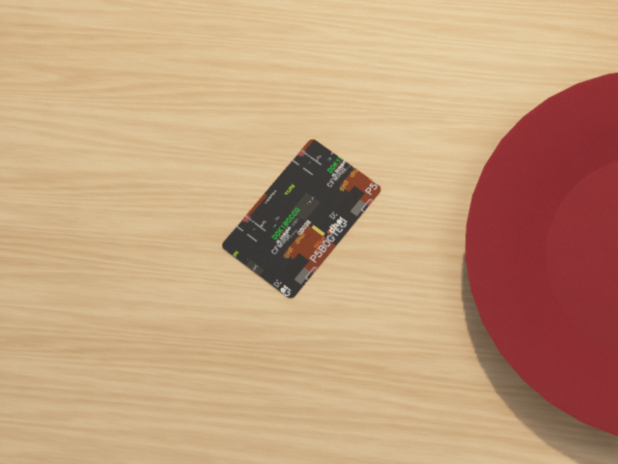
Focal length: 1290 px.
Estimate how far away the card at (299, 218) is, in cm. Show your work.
Actual span ≈ 8.5 cm
Endpoints: (256, 273), (346, 162)
Span in the image = √((346 - 256)² + (273 - 162)²) = 143 px
Distance from the camera = focal length · actual span / span in the image = 1290 · 8.5 / 143 = 76.7 cm
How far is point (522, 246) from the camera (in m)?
0.732
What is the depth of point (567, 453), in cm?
70.1
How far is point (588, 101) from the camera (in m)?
0.747
